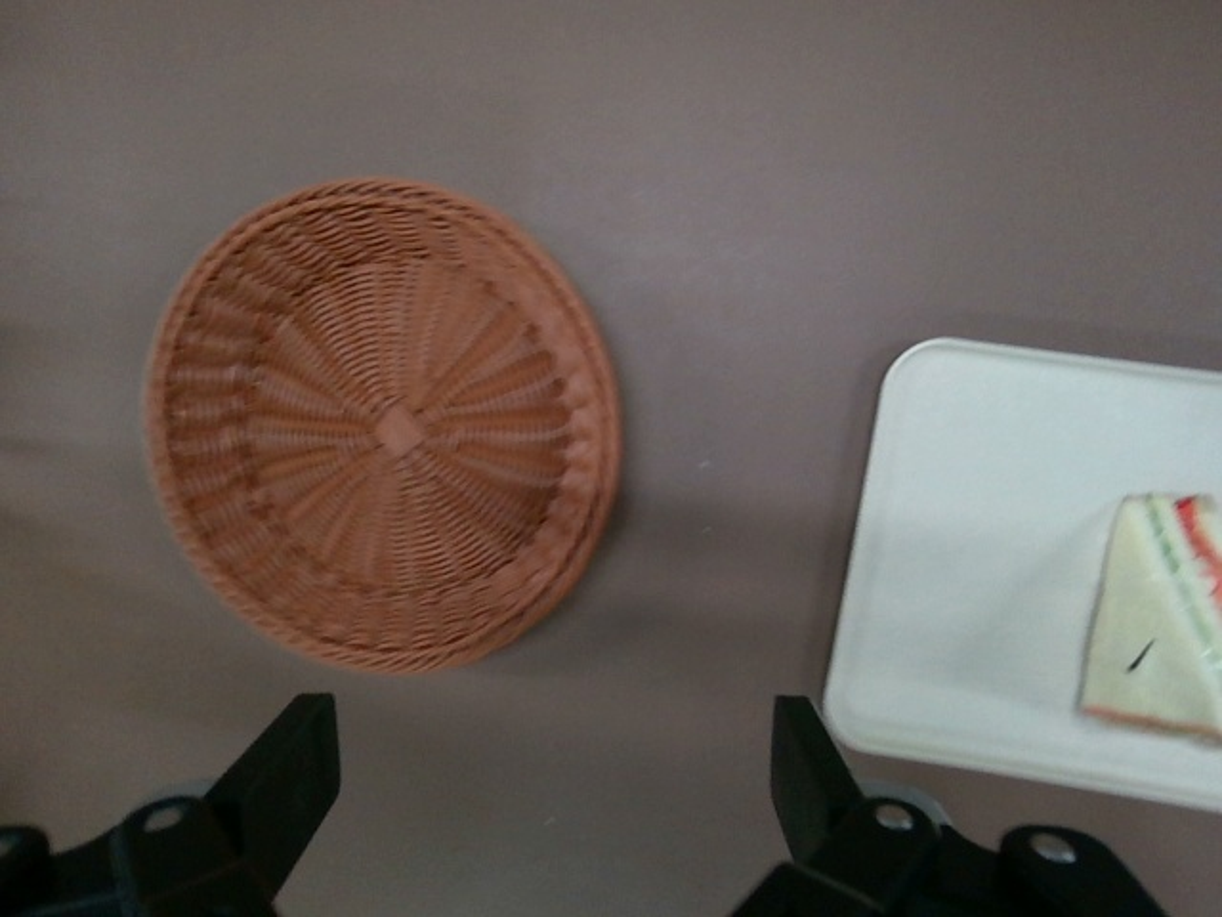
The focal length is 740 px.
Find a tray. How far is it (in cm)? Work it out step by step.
Location: (1007, 453)
Edges: (1019, 774), (1089, 357)
Span in pixels = √((1089 - 1019)² + (774 - 357)²) = 423 px
True span ≈ 26.7 cm
Depth = focal length × true span / span in pixels = 740 × 26.7 / 423 = 46.7 cm
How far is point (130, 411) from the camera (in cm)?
51.0
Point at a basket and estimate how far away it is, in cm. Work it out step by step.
Location: (384, 409)
Edges: (382, 180), (382, 669)
Span in pixels = 669 - 180 = 489 px
True span ≈ 28.8 cm
Depth = focal length × true span / span in pixels = 740 × 28.8 / 489 = 43.6 cm
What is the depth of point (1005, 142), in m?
0.43
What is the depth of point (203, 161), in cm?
48.0
